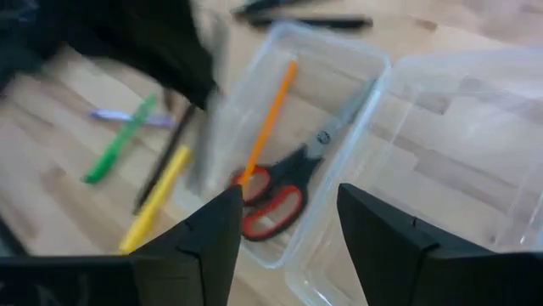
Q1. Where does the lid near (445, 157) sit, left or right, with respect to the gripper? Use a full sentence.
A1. The lid near (445, 157) is positioned to the gripper's right.

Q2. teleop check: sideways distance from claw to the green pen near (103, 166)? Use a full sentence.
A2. To line the gripper up with the green pen near (103, 166), it needs to move 21.1 cm to the left.

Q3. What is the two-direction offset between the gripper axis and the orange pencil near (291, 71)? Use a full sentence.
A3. To line the gripper up with the orange pencil near (291, 71) in its own frame, it should move 1.1 cm to the right and 3.2 cm up.

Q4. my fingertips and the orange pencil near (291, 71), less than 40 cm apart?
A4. Yes.

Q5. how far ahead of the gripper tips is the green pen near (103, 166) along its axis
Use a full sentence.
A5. Ignoring sideways offset, the green pen near (103, 166) is ahead of the fingertips along the approach axis by 20.4 cm.

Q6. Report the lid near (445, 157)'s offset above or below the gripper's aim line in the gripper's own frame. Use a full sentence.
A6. For the arm to point straight at the lid near (445, 157), its up/down shift in the gripper's own frame is 3.1 cm down.

